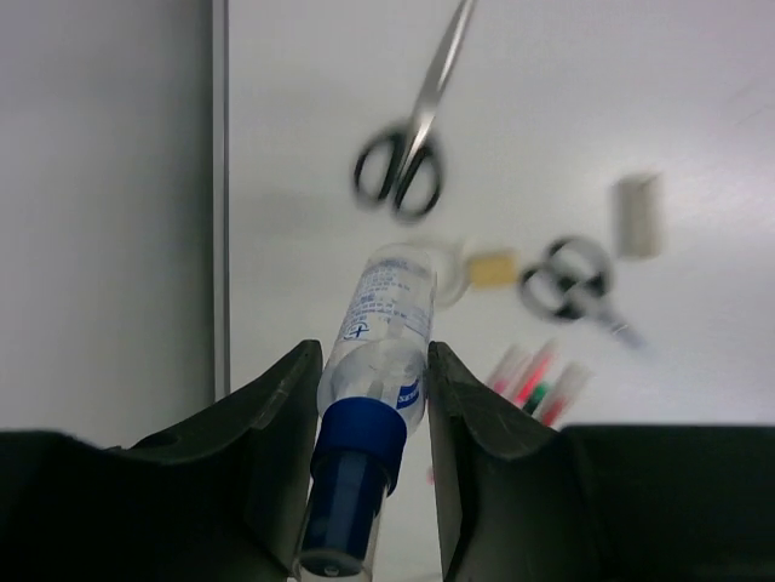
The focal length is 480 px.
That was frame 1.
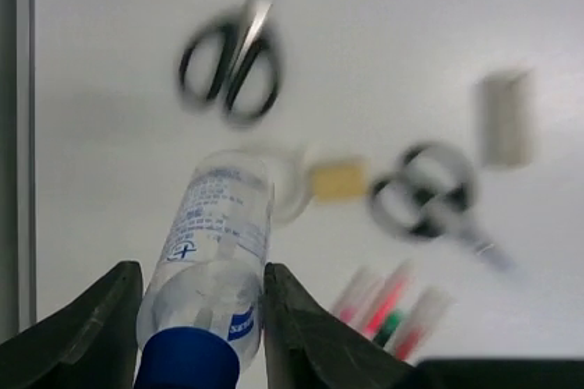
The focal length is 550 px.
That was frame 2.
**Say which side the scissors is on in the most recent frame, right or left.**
Right

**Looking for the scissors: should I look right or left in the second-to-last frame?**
Right

